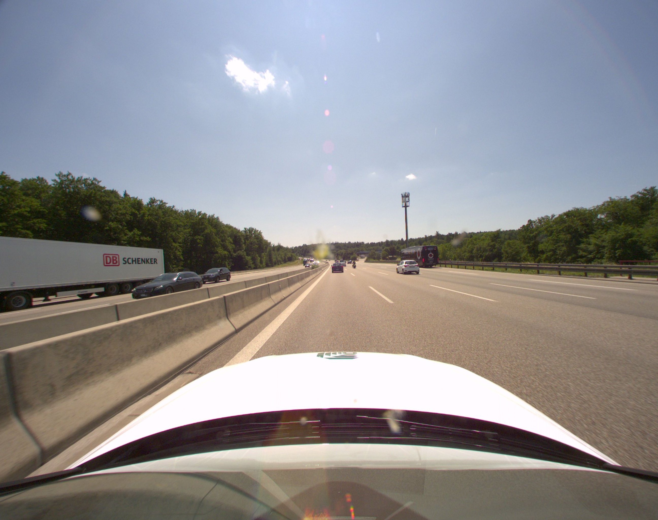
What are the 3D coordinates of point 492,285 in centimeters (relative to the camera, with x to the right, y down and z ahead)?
(946, 158, 1462)

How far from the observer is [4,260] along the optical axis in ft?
42.9

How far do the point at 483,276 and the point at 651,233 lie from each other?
84454mm

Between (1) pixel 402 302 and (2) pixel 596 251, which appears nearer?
(1) pixel 402 302

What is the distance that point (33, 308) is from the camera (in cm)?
1441

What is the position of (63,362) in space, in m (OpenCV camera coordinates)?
(-2.39, 0.91, 2.19)

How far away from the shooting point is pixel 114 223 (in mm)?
57475

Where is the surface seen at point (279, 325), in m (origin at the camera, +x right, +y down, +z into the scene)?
(-1.39, 1.70, 6.32)

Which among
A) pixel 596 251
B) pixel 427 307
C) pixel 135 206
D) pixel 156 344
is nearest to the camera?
pixel 156 344

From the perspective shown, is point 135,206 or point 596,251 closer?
point 135,206

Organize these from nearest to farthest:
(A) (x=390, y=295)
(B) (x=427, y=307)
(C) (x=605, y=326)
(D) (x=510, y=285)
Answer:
(C) (x=605, y=326) → (B) (x=427, y=307) → (A) (x=390, y=295) → (D) (x=510, y=285)

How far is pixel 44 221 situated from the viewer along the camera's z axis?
50241 mm

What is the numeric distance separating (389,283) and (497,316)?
37.3 feet

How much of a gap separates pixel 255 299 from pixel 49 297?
16.9 metres

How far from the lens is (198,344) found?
4.05 m

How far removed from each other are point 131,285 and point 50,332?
21.8 m

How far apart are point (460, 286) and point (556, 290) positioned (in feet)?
14.1

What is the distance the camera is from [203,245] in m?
77.7

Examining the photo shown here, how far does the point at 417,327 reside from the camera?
5.79 m

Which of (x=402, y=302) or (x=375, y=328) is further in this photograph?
(x=402, y=302)

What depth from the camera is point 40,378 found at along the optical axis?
2.01m

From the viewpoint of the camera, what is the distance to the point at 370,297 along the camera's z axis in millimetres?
10925

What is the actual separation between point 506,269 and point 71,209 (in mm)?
77022
